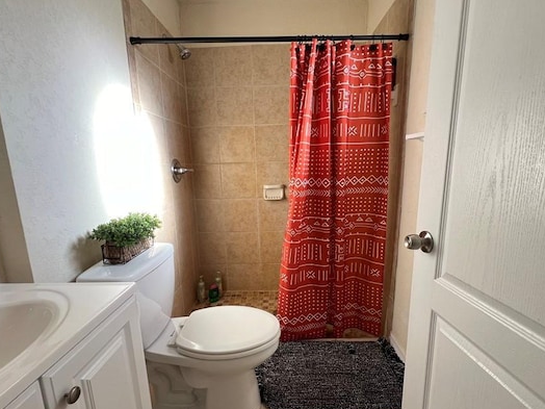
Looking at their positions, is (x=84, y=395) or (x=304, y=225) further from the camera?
(x=304, y=225)

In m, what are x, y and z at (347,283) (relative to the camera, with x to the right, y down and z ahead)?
(0.49, 0.51, 1.77)

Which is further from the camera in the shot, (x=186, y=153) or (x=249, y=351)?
(x=186, y=153)

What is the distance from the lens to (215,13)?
2114 mm

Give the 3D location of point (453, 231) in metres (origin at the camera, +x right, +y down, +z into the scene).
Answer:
(0.48, 0.07, 0.73)

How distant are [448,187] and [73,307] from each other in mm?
993

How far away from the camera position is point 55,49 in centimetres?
96

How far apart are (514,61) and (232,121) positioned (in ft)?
6.27

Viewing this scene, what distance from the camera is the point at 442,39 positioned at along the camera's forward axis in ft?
2.57

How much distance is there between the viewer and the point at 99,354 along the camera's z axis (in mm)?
631

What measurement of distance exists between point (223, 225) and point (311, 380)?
1.36m

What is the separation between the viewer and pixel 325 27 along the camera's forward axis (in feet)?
6.96

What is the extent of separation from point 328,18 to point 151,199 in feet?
5.92

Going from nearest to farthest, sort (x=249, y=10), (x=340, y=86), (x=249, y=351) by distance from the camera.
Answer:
(x=249, y=351), (x=340, y=86), (x=249, y=10)

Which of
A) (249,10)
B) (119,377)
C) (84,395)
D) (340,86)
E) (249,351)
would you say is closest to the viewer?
(84,395)

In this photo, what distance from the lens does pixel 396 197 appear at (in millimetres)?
1658

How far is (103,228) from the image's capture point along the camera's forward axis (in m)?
1.05

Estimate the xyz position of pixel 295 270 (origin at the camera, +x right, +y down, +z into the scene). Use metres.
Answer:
(0.15, 0.41, 1.73)

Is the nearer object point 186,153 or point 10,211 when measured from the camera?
point 10,211

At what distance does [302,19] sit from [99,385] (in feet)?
7.86

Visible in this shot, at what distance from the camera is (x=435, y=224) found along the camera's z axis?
2.64ft

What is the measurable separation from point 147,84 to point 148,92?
4 centimetres

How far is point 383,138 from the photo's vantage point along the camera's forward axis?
1.59 metres
